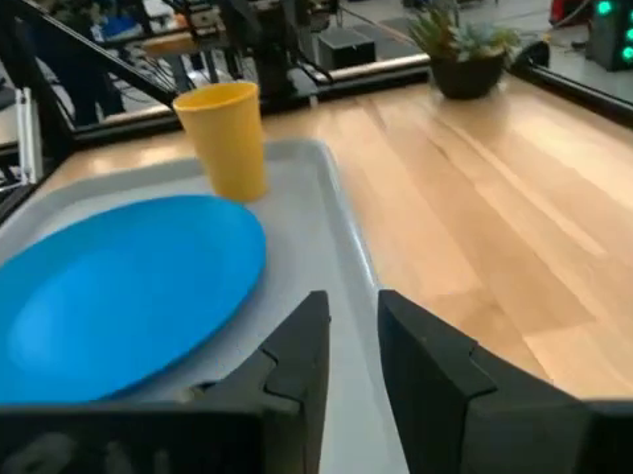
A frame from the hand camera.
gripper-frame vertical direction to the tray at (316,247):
Down
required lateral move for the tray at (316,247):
Left
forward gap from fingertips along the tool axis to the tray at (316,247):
26.3 centimetres
